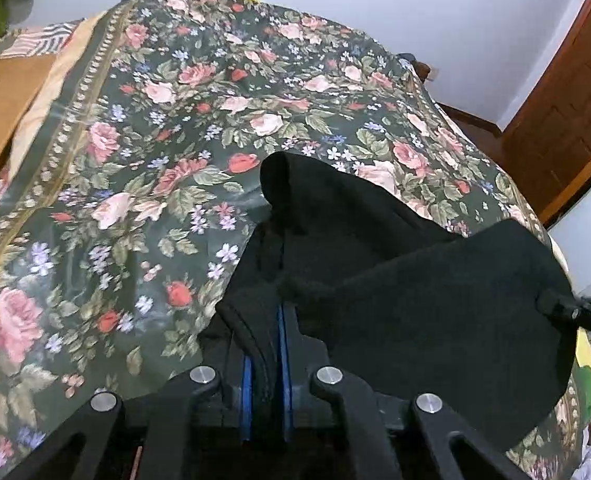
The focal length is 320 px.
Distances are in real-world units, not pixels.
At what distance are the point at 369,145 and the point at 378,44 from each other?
0.524m

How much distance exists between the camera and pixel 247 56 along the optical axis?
487 mm

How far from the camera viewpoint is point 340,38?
62.5 centimetres

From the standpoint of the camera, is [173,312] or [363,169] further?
[363,169]

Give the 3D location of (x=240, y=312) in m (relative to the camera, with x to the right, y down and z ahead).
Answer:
(-0.019, 0.026, 0.110)

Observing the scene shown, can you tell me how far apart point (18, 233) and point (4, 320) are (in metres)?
0.084

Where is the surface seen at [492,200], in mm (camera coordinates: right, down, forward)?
(271, -52, 380)

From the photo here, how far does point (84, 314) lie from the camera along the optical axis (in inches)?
8.10

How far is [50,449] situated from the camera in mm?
42

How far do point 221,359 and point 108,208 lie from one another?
0.232 metres

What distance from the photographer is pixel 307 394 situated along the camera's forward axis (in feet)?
0.247

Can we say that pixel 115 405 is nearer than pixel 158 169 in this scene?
Yes

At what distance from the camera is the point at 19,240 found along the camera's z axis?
20.2 centimetres

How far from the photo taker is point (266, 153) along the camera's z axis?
0.973 feet

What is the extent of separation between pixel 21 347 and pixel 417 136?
0.492m

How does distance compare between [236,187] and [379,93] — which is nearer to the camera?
[236,187]

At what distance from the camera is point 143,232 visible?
22.7 centimetres
